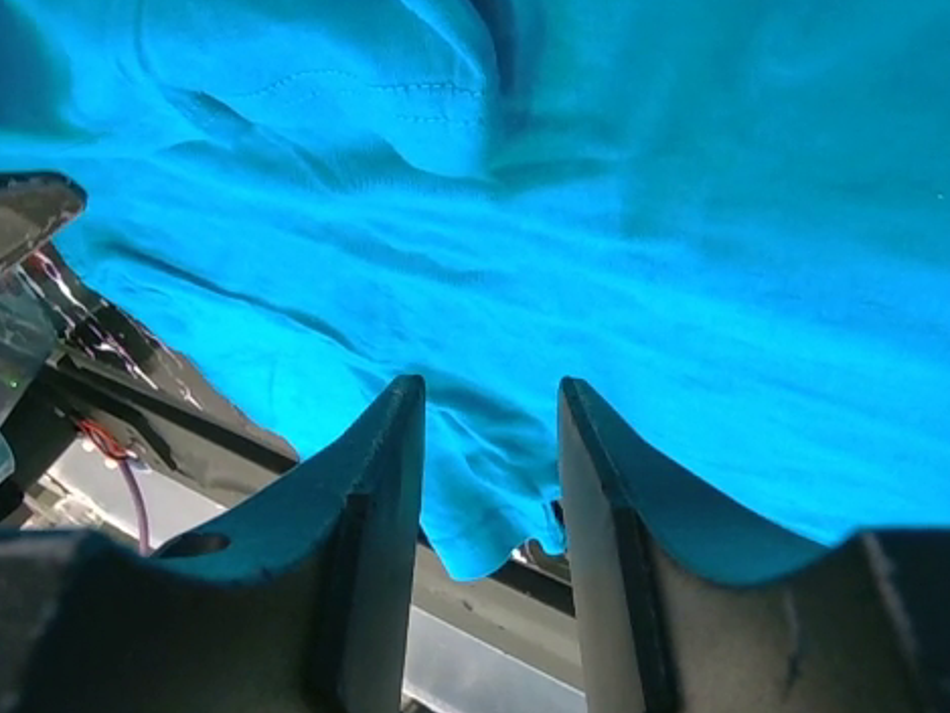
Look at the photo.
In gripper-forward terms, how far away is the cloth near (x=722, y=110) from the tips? 1.0in.
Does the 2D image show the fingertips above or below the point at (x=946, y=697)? Above.
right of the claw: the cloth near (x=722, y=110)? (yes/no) Yes.
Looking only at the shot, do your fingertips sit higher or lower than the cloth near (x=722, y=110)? Lower.
